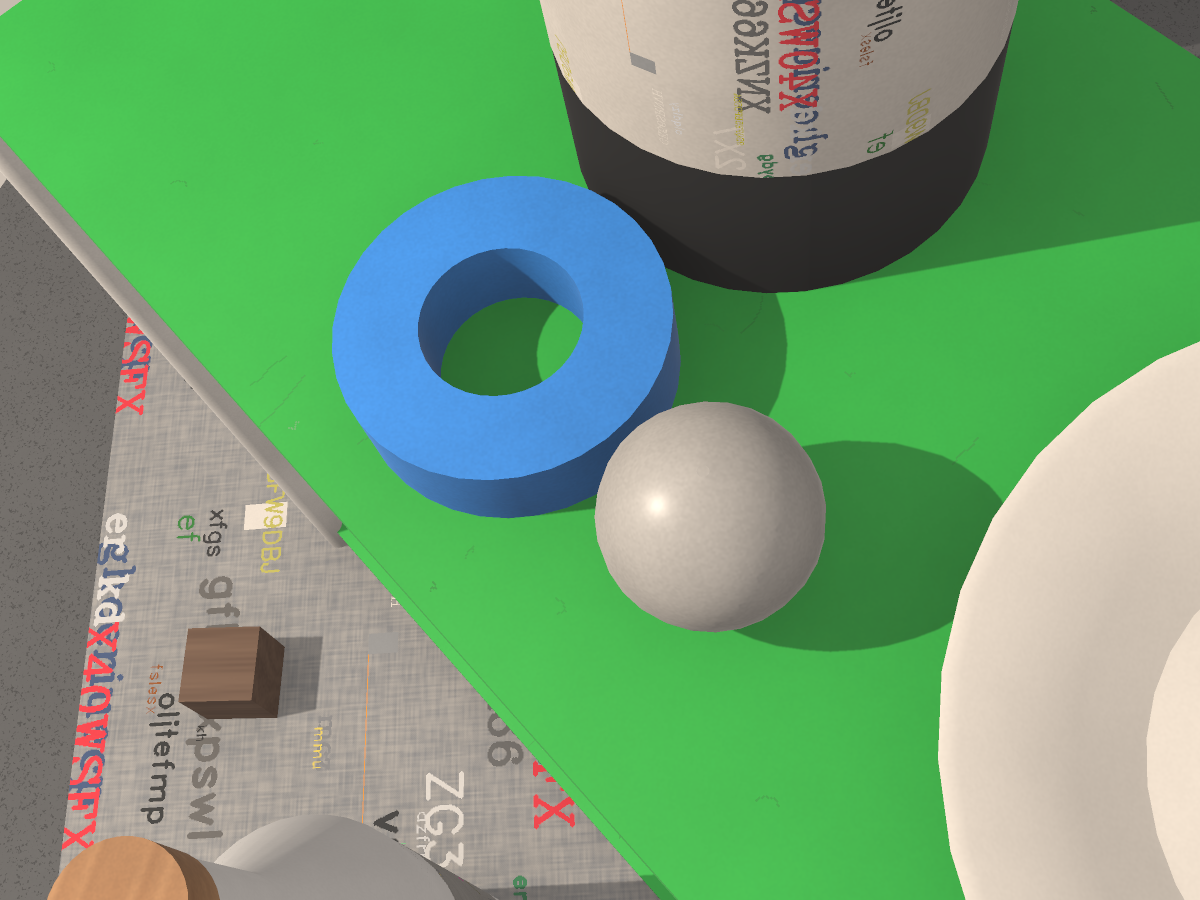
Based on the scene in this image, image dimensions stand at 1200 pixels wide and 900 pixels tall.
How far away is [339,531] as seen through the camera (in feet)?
2.015

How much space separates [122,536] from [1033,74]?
1.602 ft

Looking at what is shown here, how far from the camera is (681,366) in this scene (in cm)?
27.4

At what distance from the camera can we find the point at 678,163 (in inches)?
9.65

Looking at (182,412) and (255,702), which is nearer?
(255,702)

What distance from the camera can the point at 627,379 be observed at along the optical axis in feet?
0.829

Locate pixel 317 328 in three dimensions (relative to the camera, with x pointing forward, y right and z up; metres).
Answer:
(0.288, -0.059, 0.025)

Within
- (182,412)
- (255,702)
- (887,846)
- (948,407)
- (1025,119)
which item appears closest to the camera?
(887,846)

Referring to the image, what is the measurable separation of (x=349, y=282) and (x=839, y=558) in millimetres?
108

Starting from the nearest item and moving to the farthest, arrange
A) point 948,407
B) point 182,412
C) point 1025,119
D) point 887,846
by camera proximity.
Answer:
1. point 887,846
2. point 948,407
3. point 1025,119
4. point 182,412

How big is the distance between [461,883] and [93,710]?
0.798ft

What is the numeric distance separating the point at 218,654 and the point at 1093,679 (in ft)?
1.409

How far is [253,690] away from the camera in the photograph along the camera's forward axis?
1.881ft

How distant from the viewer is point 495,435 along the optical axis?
25.2 centimetres

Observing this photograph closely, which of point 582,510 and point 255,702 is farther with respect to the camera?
point 255,702

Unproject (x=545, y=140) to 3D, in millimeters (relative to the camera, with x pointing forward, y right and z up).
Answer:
(301, -12, 68)

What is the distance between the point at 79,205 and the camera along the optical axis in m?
0.310

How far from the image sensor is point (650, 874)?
53.7cm

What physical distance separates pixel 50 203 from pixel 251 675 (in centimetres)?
25.4

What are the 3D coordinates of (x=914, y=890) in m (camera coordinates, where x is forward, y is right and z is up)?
(0.229, 0.052, -0.073)

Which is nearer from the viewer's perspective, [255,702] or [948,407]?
[948,407]

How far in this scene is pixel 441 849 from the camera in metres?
0.567

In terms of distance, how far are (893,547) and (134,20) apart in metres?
0.219
